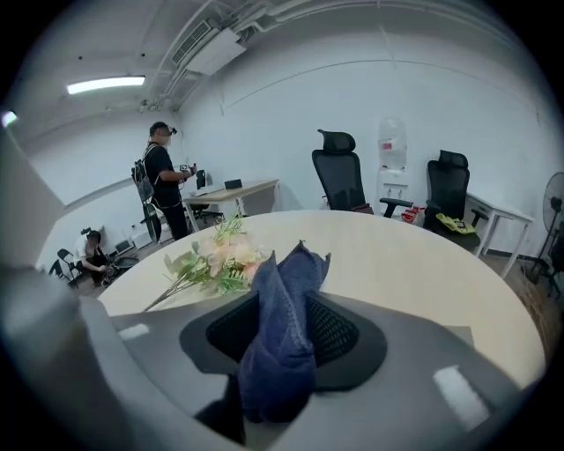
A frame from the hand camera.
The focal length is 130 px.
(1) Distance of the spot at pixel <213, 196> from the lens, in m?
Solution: about 1.219 m
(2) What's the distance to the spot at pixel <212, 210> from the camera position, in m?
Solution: about 3.289 m
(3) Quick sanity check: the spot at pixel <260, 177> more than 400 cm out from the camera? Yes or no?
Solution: no
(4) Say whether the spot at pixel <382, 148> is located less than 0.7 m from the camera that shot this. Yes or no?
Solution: no
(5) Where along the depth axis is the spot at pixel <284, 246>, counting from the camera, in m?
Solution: about 0.322 m
